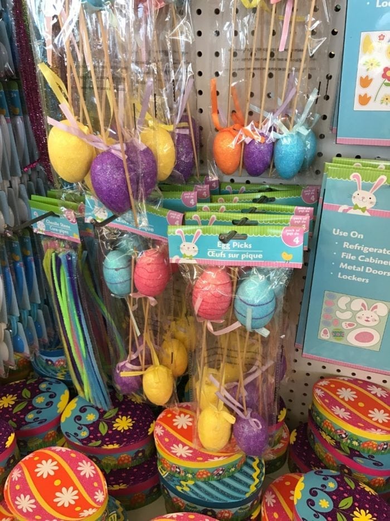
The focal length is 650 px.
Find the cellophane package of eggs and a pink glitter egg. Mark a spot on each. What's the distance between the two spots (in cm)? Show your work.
Cellophane package of eggs: at (235, 352), depth ≈ 70.5 cm
Pink glitter egg: at (212, 293), depth ≈ 62.5 cm
Offset in the image plane ≈ 7.3 cm
Depth offset = 70.5 − 62.5 = 8.0 cm
Distance = √(offset in the image plane² + depth offset²) = √(7.3² + 8.0²) = 10.8 cm
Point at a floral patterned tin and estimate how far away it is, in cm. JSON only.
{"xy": [110, 431], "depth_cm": 76.1}
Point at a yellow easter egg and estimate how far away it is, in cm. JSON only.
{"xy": [69, 153], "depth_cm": 60.2}
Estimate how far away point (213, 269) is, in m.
0.635
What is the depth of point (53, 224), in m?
0.743
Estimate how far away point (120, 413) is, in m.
0.786
